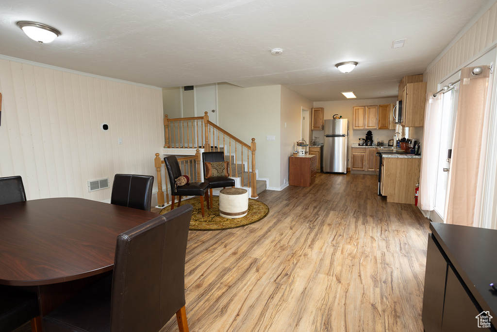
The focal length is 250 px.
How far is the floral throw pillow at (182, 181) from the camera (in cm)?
397.5
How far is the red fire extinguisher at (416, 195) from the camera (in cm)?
444.5
